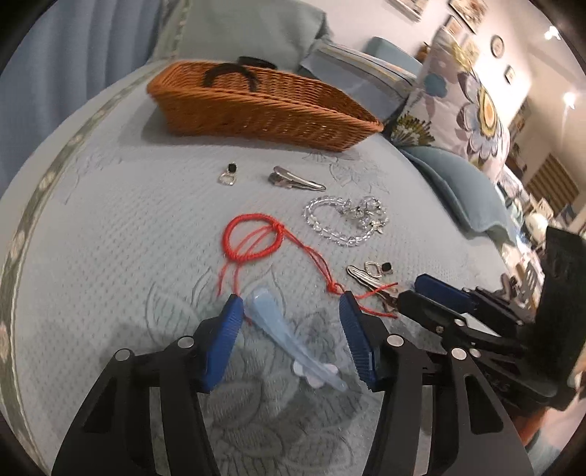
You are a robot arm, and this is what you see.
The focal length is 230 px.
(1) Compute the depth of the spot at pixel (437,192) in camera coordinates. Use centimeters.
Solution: The spot at pixel (437,192) sits 40.3 cm from the camera.
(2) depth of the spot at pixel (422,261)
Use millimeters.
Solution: From where the picture was taken, the spot at pixel (422,261) is about 207 mm away.
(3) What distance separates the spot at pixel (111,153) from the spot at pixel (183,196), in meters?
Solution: The distance separating the spot at pixel (111,153) and the spot at pixel (183,196) is roughly 0.119 m.
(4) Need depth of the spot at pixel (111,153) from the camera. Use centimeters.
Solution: Relative to the camera, the spot at pixel (111,153) sits at a depth of 16.5 cm.
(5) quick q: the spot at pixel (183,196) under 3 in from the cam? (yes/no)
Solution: No
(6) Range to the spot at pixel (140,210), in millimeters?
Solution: The spot at pixel (140,210) sits 140 mm from the camera.
